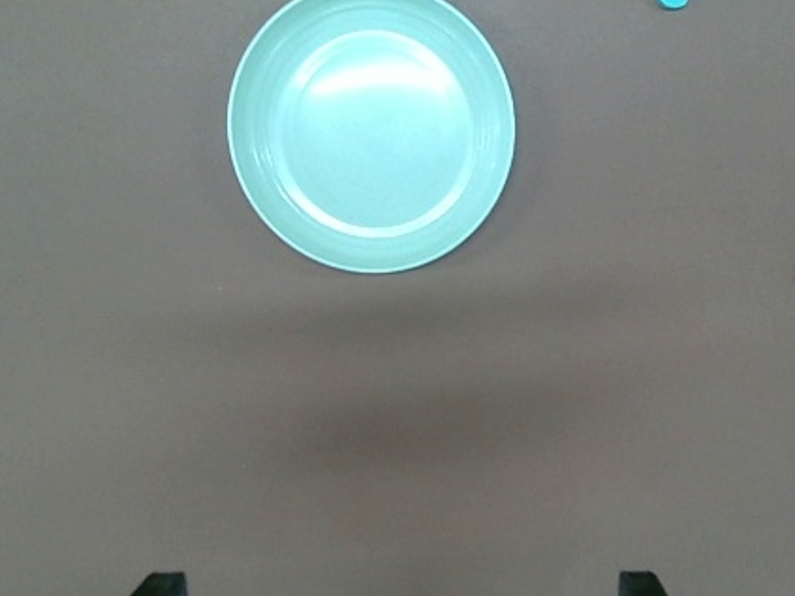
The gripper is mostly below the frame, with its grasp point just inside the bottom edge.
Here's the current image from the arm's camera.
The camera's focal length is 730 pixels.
[request] How much should the claw move across and up or down to aim at the plate @ (373,121)?
[reply] left 46 millimeters, up 166 millimeters
